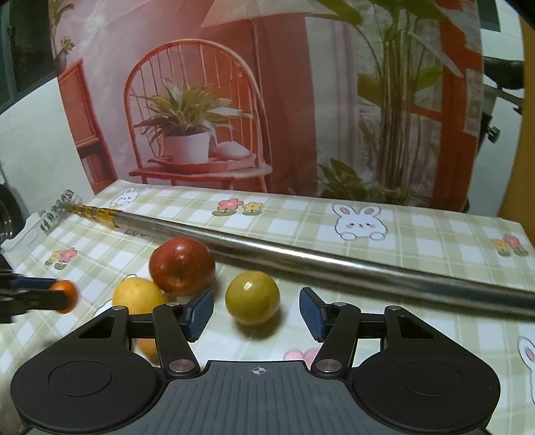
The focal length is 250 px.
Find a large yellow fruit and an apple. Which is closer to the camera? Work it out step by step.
Large yellow fruit: at (253, 295), depth ≈ 20.5 cm
Apple: at (183, 265), depth ≈ 23.5 cm
Comparison: 20.5 < 23.5
Answer: large yellow fruit
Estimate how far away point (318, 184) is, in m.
0.593
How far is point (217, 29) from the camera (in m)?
0.409
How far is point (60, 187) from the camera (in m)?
1.037
